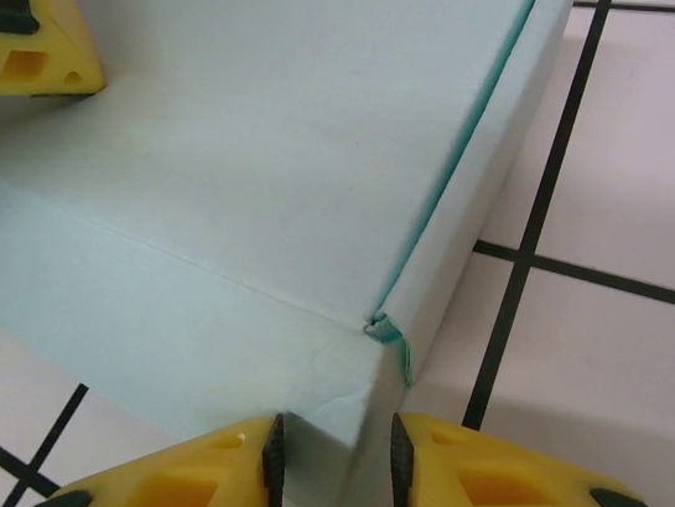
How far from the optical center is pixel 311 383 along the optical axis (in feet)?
0.291

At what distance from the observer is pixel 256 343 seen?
9.3 cm

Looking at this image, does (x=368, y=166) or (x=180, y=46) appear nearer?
(x=368, y=166)

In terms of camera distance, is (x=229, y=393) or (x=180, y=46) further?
(x=180, y=46)

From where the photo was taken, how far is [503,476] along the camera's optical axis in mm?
70

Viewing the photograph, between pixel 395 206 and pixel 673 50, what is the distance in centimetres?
11.8

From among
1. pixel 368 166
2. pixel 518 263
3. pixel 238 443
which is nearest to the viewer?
pixel 238 443

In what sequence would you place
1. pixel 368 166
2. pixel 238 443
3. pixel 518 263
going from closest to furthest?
pixel 238 443 → pixel 368 166 → pixel 518 263

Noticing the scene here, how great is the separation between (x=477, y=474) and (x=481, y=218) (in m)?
0.066

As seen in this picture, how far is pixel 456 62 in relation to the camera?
0.108 metres

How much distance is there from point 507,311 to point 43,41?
121mm

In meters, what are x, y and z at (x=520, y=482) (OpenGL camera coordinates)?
(0.026, -0.033, -0.069)

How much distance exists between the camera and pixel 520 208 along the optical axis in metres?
0.133

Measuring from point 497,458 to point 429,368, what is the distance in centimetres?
4.7

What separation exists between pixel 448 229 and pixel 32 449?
0.123 m

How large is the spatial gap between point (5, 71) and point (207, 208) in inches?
2.13

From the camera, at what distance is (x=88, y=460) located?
0.123 metres

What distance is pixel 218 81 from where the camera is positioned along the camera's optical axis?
0.120 metres

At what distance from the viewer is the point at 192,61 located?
126 millimetres

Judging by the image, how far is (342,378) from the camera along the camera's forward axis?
86 millimetres

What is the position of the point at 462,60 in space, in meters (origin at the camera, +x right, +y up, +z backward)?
(0.027, 0.042, -0.108)

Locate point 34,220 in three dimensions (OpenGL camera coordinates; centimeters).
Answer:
(-7.3, 0.8, -11.5)
